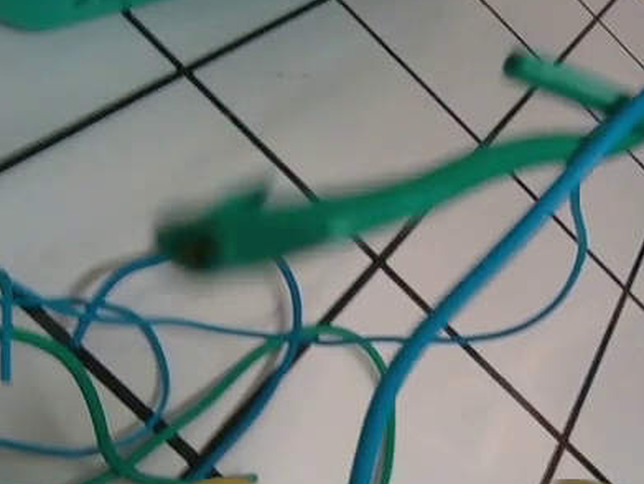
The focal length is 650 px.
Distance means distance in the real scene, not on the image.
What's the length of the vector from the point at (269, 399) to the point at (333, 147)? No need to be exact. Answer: 0.11 meters
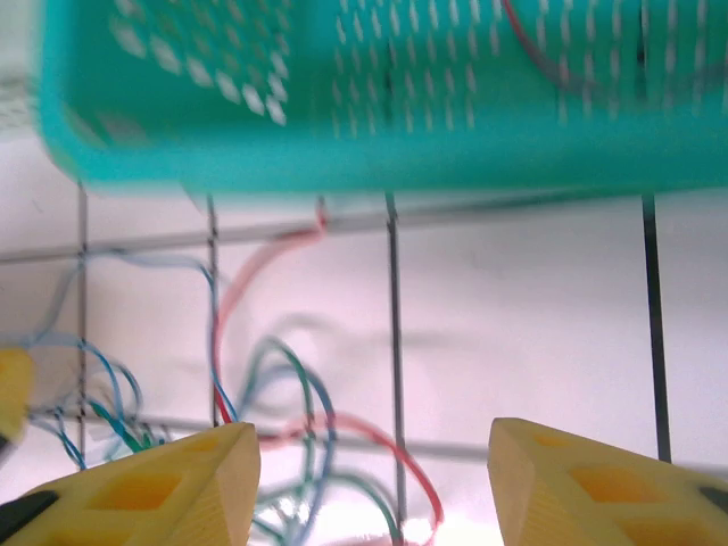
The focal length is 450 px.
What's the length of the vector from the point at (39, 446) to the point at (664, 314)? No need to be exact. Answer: 0.35 meters
